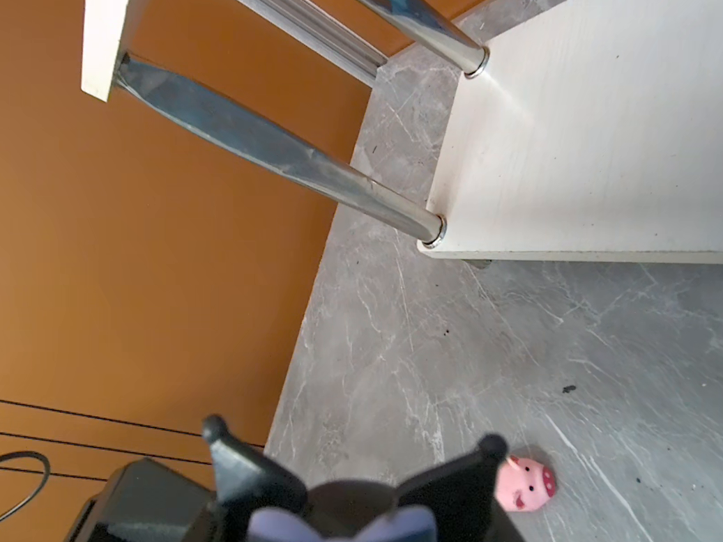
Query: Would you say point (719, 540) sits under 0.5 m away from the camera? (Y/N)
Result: Y
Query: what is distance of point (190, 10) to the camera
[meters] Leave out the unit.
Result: 0.660
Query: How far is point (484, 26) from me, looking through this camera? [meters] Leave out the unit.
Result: 0.562
